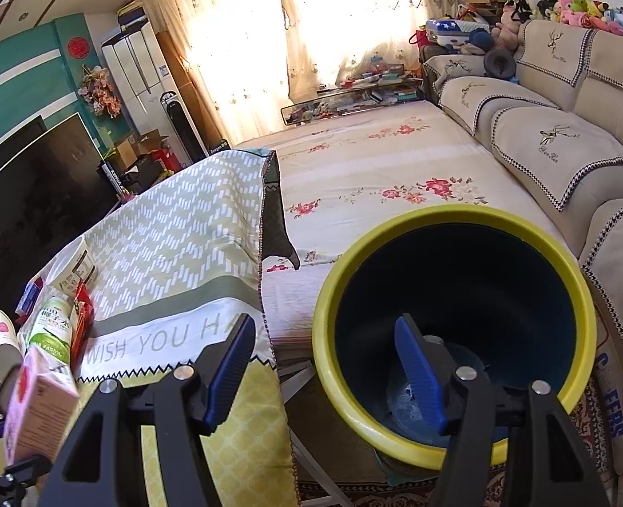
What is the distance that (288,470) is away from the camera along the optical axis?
11.3 cm

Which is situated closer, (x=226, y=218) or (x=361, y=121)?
(x=226, y=218)

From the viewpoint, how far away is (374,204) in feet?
3.537

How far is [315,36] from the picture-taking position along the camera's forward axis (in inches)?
77.03

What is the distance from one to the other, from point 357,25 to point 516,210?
2.234 metres

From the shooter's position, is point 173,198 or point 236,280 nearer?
point 236,280

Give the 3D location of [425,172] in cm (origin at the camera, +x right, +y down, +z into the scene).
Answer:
(52.2, -37.2, 114.2)

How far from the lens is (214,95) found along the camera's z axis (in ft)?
7.699

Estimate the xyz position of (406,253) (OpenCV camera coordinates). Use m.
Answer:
(0.095, 0.000, 0.261)

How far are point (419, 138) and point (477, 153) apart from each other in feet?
1.228

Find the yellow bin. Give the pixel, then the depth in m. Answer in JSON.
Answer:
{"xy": [456, 338], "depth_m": 0.282}

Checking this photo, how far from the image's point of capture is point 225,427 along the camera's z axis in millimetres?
126

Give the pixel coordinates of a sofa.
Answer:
(572, 146)

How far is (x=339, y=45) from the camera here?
201.6cm

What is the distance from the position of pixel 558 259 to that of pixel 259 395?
25.7 cm

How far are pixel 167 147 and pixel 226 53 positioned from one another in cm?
109.0

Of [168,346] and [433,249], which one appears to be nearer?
[168,346]

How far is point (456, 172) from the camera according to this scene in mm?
1071

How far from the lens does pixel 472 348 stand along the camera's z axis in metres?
0.270
